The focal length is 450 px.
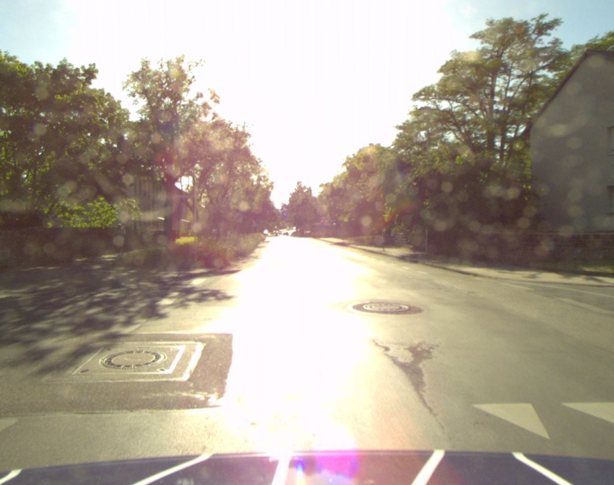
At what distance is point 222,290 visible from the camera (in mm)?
11275

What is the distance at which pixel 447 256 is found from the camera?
2439cm

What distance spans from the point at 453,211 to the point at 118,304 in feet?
57.1

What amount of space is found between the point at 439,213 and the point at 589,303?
1314cm

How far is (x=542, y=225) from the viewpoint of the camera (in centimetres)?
2659

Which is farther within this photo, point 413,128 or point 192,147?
point 413,128

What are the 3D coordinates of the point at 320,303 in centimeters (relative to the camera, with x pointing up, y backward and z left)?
(-127, -957, -26)

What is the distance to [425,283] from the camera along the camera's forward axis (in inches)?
531

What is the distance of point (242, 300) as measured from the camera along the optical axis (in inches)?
392

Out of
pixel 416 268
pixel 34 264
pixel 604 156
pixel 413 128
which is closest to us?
pixel 34 264

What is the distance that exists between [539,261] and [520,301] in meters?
7.90

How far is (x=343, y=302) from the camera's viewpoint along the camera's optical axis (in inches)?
377

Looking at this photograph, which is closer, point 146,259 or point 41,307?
point 41,307

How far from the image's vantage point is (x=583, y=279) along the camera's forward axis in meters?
14.6

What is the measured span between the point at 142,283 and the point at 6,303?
13.9 ft

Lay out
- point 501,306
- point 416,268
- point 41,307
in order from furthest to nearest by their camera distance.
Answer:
point 416,268 → point 501,306 → point 41,307

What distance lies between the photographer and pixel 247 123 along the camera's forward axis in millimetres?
36290

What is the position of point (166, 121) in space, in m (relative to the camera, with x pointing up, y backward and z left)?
(4.56, -16.60, 5.33)

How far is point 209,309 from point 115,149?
18.5 metres

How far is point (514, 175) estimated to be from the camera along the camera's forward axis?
872 inches

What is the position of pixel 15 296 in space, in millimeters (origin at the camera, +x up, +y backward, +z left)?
(-1308, -10853, 7210)

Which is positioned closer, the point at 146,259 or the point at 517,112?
the point at 146,259

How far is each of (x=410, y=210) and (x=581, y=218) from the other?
8.75 metres
